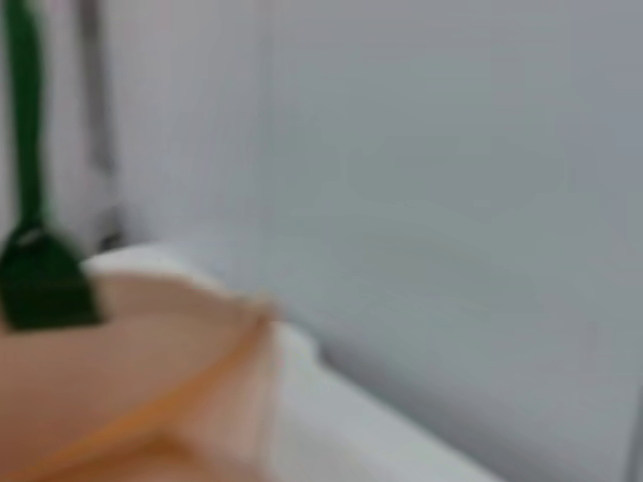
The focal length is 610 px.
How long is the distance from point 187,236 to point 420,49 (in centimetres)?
37.5

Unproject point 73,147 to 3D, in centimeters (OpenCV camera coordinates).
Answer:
(-30.7, -11.5, 74.1)

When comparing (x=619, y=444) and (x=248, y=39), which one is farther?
(x=248, y=39)

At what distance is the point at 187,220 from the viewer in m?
0.692

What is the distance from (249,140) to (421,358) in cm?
26.2

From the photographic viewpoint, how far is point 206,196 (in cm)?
65.7

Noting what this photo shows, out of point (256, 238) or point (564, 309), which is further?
point (256, 238)

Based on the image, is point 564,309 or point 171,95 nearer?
point 564,309

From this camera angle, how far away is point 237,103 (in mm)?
586

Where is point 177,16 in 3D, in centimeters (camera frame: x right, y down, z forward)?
(-15.3, -22.9, 62.2)

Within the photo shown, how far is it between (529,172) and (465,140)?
51mm

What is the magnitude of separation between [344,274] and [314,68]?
17.7 centimetres

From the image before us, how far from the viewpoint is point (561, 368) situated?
40.5 centimetres

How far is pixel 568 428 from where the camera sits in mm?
410

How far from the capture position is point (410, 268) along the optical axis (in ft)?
1.581

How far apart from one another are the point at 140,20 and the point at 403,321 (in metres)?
0.441

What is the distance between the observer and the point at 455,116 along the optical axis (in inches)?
16.41

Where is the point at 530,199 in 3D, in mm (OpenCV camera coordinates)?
(129, -28, 391)

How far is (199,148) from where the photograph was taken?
64.6cm

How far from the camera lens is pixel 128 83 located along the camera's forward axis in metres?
0.714

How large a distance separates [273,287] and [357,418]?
0.610 ft
